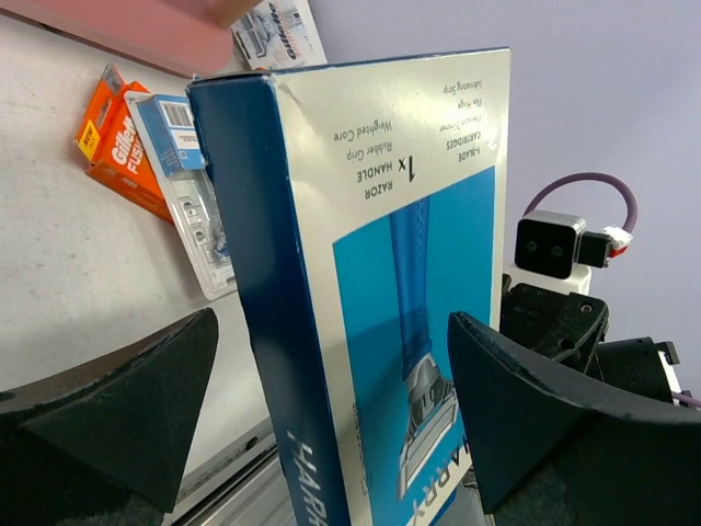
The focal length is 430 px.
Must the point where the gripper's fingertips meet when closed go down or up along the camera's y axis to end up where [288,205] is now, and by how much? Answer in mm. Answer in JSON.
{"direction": "up", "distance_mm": 31}

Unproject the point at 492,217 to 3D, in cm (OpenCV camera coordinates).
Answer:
(5.8, -2.0, 17.4)

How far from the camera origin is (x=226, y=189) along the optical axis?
0.110 m

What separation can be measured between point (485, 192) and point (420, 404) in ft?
0.279

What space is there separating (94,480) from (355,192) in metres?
0.083

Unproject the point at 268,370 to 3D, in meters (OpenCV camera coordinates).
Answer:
(-0.025, 0.032, 0.133)

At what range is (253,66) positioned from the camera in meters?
0.580

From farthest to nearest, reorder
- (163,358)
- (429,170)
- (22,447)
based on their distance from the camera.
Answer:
(429,170), (163,358), (22,447)

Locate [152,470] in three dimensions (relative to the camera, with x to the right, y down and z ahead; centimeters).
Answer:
(-4.7, 4.8, 10.2)

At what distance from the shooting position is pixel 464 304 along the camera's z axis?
0.568 ft

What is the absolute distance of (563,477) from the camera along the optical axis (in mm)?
71

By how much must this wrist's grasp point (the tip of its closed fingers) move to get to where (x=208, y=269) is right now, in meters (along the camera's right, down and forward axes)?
(-0.124, -0.016, 0.250)

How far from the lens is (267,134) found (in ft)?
0.306

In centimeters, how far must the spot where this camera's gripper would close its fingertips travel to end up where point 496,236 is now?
8.0

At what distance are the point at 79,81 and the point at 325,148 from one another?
37.1 cm

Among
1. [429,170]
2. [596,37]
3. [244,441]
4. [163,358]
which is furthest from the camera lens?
[596,37]

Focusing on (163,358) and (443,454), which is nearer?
(163,358)

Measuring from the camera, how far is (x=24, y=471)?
0.062m

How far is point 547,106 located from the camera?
72.6 cm

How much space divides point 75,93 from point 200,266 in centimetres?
17.8

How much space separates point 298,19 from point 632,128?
1.860 feet

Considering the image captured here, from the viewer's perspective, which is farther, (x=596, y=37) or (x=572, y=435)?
(x=596, y=37)

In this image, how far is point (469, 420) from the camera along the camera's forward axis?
0.126 m

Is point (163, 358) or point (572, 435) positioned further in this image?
point (163, 358)

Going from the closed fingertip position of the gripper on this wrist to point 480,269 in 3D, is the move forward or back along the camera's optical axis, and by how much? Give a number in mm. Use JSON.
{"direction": "forward", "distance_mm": 27}

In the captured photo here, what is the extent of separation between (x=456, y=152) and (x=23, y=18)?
0.386 m

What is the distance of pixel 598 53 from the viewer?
2.234 feet
